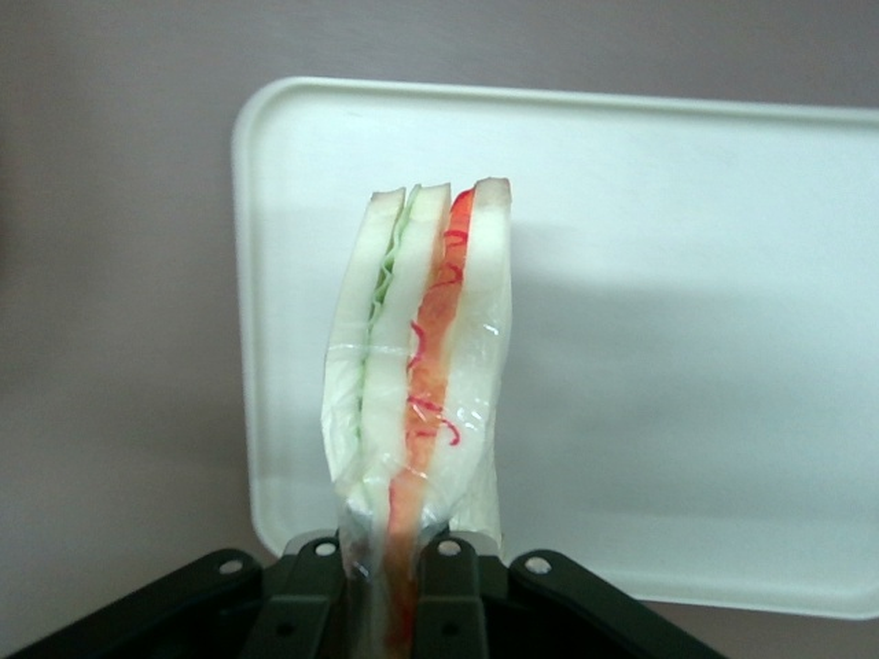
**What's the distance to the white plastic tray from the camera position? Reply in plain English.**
282 mm or so.

